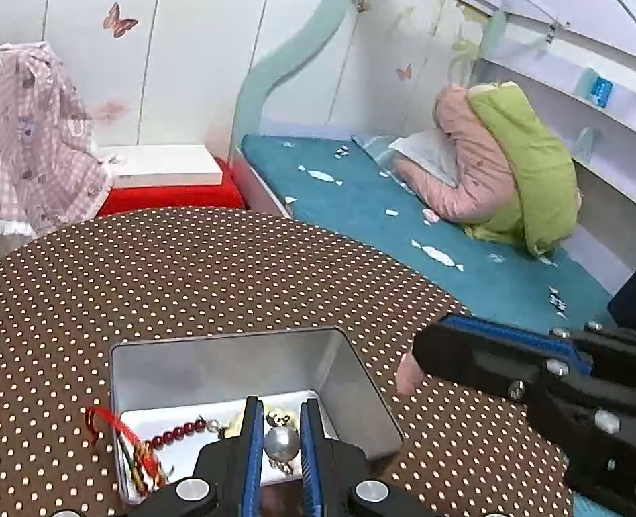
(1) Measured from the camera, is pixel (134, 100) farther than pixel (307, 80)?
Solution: no
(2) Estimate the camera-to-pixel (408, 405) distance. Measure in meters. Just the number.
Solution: 0.31
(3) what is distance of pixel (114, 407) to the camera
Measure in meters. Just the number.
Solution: 0.17
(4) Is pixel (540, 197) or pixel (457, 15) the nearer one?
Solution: pixel (540, 197)
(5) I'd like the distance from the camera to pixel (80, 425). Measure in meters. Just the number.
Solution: 0.22
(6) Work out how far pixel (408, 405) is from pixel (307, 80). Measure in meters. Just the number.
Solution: 1.55
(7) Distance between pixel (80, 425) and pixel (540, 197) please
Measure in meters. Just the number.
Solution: 1.41
